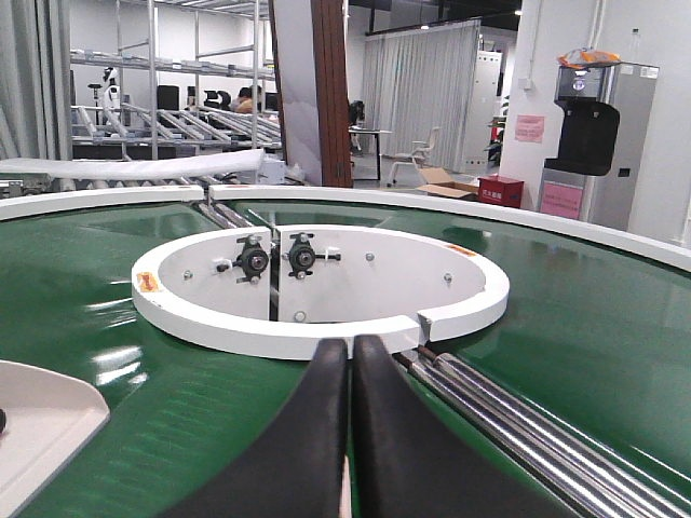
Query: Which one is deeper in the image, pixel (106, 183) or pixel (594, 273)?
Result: Pixel (106, 183)
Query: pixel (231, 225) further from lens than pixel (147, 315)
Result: Yes
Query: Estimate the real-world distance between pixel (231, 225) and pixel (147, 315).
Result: 621 mm
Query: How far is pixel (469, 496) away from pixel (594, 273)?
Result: 1186 mm
